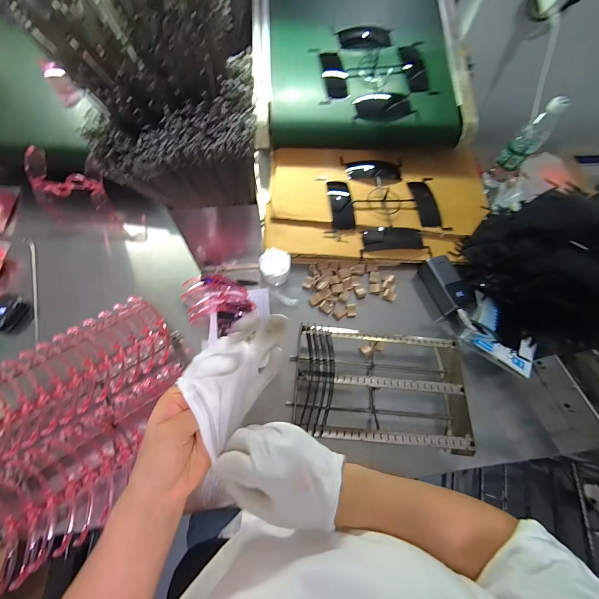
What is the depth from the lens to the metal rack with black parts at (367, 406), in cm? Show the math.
Edges: (285, 403), (472, 423)
True size parallel to the image plane ≈ 35.5 cm
Size in pixels = √((472 − 285)² + (423 − 403)²) = 188 px
Focal length ≈ 270 px
Distance = focal length × true size ÷ size in pixels = 270 × 35.5 ÷ 188 = 51.0 cm
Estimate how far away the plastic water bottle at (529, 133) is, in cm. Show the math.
Edges: (569, 98), (494, 178)
True size parallel to the image plane ≈ 27.9 cm
Size in pixels = √((569 − 494)² + (178 − 98)²) = 110 px
Distance = focal length × true size ÷ size in pixels = 270 × 27.9 ÷ 110 = 68.5 cm
